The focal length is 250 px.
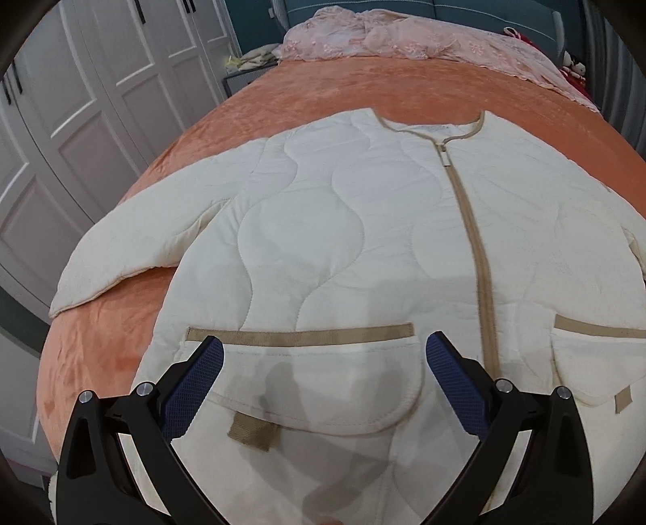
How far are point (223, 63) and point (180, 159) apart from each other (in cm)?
149.3

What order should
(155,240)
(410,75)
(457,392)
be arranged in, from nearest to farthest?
(457,392), (155,240), (410,75)

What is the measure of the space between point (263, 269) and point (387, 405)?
0.407ft

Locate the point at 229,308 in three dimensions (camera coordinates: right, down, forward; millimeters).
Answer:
(-66, 32, 164)

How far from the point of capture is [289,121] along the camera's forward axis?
1.293ft

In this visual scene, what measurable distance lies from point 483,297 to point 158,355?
0.24 meters

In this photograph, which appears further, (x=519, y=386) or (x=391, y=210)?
(x=391, y=210)

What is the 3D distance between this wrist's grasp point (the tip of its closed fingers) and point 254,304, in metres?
0.06

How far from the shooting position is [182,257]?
20.8 centimetres

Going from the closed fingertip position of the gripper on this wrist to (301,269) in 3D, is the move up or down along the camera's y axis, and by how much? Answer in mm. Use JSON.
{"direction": "up", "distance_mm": 30}

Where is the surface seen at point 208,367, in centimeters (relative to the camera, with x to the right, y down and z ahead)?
(-4.8, 4.4, 9.1)

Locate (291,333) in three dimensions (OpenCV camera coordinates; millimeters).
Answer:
(-19, 43, 148)

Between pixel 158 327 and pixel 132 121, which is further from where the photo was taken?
pixel 132 121

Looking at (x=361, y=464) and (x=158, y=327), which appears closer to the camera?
(x=361, y=464)

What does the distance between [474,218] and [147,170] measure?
58.0 centimetres

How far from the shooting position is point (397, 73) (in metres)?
0.55

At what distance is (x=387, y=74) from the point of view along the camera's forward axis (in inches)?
21.18

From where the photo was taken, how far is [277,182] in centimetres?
23.5

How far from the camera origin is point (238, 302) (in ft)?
0.55

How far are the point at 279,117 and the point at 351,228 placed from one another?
35.7cm

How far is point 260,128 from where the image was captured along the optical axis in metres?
0.40

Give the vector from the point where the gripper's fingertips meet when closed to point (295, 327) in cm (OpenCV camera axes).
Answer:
(-1.7, 0.5, 2.0)

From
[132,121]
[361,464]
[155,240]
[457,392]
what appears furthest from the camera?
[132,121]

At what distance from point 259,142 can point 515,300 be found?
13.00 inches

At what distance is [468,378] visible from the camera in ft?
0.23

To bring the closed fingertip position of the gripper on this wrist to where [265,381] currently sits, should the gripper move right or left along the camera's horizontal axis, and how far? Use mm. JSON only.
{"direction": "left", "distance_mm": 33}

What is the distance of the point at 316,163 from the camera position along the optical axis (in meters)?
0.25
